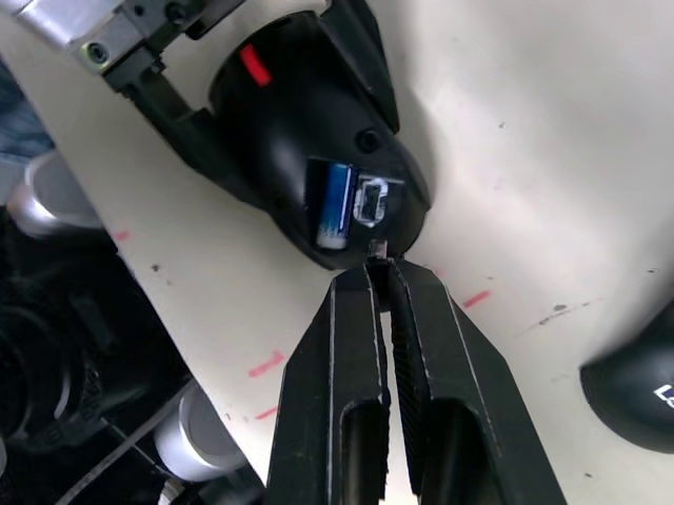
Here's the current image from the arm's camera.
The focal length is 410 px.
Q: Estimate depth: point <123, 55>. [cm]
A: Roughly 14 cm.
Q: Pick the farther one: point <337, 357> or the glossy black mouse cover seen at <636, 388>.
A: The glossy black mouse cover seen at <636, 388>.
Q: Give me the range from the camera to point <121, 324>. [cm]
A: Roughly 33 cm.
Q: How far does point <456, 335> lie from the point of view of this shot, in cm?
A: Roughly 7 cm.
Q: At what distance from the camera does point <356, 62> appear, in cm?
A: Roughly 15 cm.
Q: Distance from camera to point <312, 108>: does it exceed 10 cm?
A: Yep.
